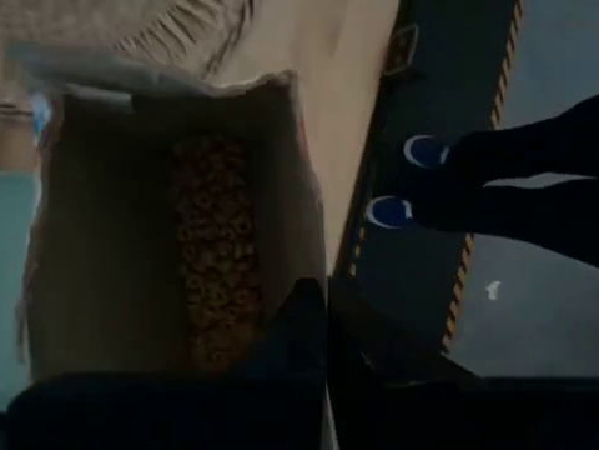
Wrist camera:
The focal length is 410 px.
Taking depth into account, what's the distance between the point at (533, 59) and the point at (322, 23) in m? Round it.
1.6 m
